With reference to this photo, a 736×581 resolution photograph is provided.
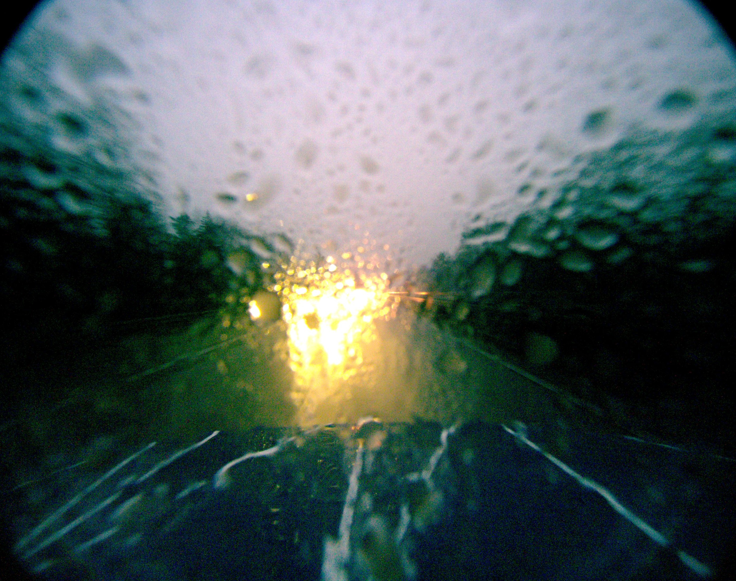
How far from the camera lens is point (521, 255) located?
5575 centimetres

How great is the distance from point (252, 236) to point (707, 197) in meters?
53.3

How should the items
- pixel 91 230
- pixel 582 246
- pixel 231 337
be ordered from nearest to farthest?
pixel 231 337
pixel 91 230
pixel 582 246

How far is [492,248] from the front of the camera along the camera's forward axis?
6825cm

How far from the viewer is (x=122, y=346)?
30.1 ft

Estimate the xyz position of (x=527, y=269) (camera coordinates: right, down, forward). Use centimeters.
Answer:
(2965, -443, 4858)

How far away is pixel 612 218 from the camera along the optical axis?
112 feet

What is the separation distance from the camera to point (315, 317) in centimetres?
1508

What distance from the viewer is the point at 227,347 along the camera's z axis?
8504 mm

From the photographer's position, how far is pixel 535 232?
4830 centimetres

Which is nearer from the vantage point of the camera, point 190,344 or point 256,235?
point 190,344

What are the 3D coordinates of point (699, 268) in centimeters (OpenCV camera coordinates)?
(2961, -220, 2319)

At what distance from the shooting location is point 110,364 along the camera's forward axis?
6760mm

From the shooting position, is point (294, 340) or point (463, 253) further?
point (463, 253)

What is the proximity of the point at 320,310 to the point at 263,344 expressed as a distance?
6417 millimetres

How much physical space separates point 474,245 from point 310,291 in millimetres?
46000

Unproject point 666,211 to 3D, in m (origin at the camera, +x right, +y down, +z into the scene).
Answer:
(32.11, -8.85, 27.95)

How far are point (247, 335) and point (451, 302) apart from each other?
1094cm

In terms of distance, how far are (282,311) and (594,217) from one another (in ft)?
128

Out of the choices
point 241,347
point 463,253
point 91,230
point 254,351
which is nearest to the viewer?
point 254,351

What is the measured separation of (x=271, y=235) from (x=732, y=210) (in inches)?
3225

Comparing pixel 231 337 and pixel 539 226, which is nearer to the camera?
pixel 231 337

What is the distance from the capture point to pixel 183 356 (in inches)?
293
